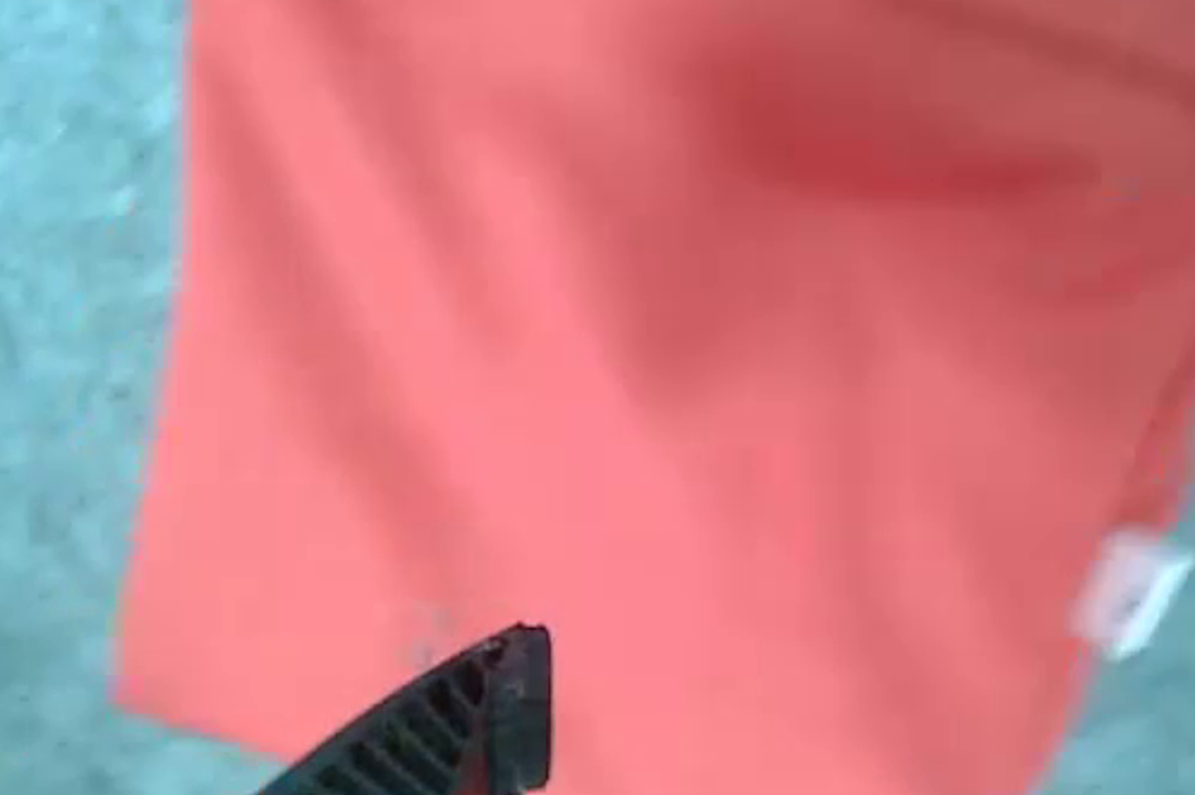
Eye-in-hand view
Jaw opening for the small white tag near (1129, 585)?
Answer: 1.4 cm.
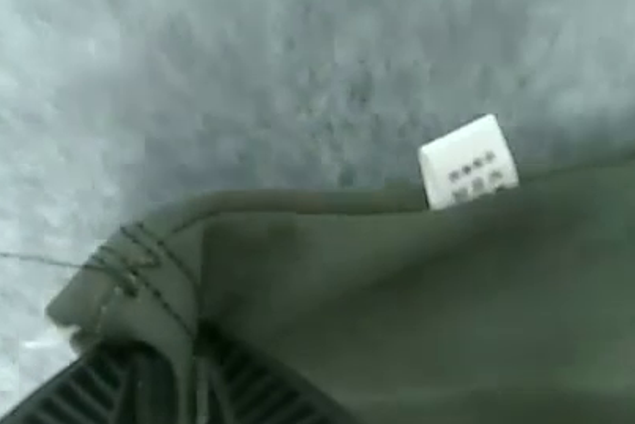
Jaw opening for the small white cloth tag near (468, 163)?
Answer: 1.7 cm.
